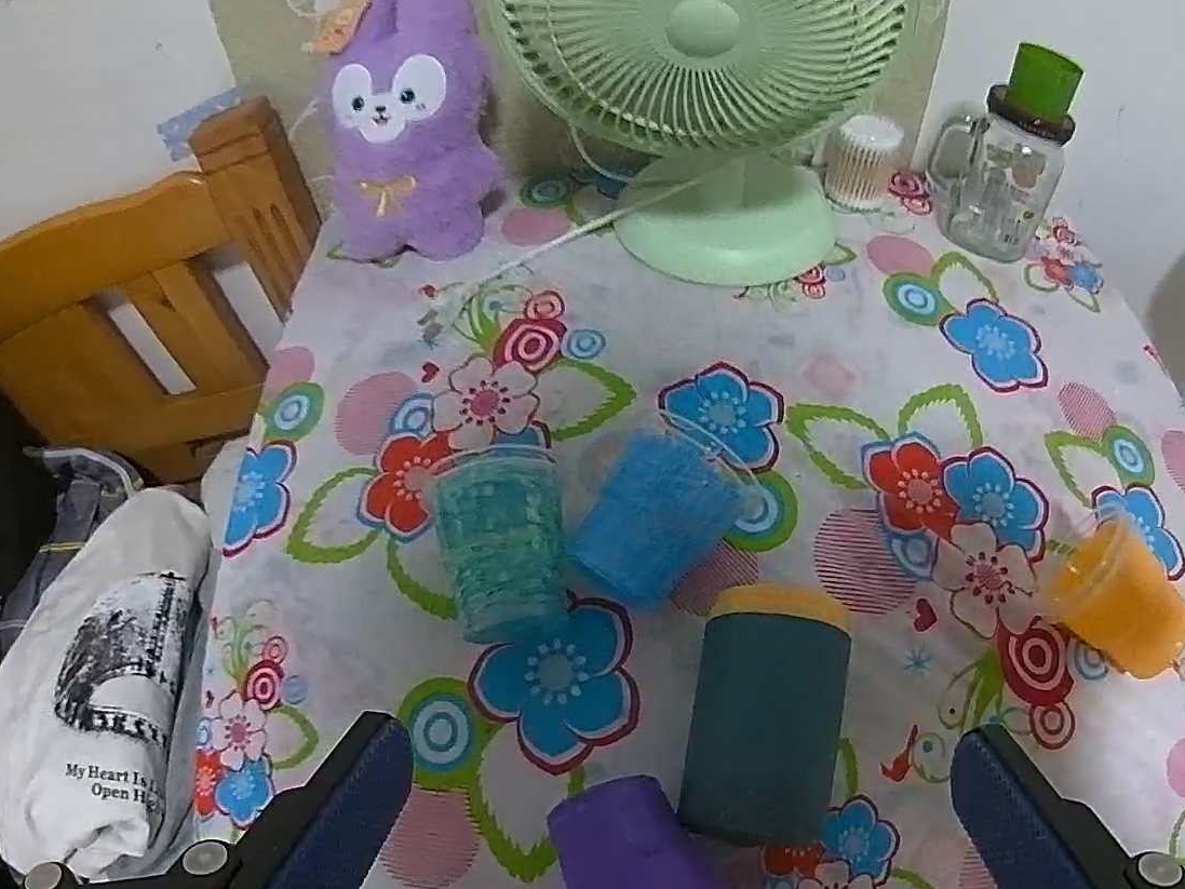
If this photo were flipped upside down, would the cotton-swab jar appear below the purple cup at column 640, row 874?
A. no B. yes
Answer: B
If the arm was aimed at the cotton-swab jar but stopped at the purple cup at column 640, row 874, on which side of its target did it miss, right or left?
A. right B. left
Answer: B
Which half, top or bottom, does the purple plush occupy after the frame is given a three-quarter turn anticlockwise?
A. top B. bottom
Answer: A
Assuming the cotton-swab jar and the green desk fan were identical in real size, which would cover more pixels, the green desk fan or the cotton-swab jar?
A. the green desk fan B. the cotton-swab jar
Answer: A
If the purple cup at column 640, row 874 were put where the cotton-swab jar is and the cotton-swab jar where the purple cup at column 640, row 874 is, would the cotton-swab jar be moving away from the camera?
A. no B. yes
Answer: A
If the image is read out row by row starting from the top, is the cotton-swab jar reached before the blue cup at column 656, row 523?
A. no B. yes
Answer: B
